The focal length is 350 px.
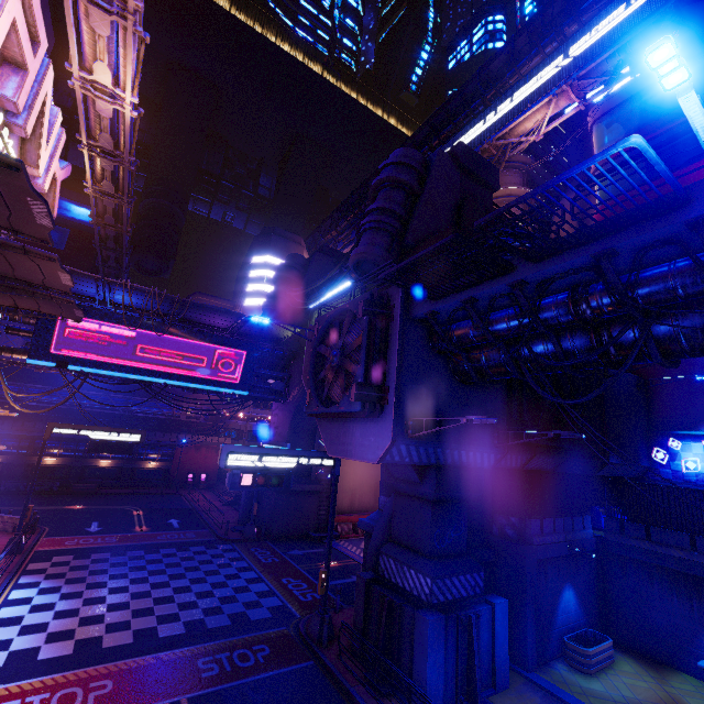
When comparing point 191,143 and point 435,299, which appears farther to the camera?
point 191,143

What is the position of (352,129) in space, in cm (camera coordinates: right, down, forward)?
(12, -4944, 7812)

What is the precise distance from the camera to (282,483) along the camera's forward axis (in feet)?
47.0

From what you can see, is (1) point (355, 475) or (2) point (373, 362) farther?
(1) point (355, 475)

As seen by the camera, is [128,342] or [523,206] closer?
[128,342]

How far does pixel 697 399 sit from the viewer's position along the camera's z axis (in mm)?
20531

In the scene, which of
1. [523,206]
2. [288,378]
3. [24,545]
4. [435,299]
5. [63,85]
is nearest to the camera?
[435,299]

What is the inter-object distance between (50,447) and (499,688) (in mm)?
47349

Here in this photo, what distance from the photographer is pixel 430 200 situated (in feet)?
68.4

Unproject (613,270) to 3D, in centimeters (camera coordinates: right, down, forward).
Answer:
(546, -171, 736)

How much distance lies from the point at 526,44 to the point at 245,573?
165 ft

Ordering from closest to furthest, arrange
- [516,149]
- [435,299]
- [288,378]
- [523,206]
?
1. [435,299]
2. [288,378]
3. [516,149]
4. [523,206]

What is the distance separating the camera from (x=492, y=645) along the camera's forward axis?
12297 millimetres

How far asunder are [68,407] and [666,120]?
60188mm

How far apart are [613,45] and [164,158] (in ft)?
237

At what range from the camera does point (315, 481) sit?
1198 inches

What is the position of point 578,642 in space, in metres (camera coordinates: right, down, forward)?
(9.01, 11.60, 14.03)

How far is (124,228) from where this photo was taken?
3022 centimetres

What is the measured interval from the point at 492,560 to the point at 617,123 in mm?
33853

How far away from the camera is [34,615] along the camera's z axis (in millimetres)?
14305

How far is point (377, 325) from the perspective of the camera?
39.3ft

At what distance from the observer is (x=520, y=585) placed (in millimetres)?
13820

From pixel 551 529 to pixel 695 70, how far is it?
3244cm
